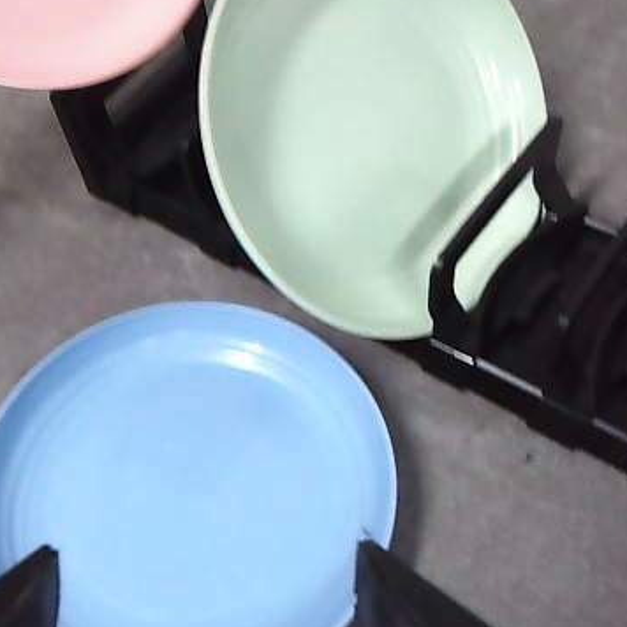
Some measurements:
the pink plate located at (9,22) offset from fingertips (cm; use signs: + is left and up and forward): +9, +9, +28
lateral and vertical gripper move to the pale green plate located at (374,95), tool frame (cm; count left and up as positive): -8, +6
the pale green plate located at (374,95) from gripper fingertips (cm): 33
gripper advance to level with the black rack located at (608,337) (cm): 24
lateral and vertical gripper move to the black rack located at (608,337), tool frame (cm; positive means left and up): -18, -4
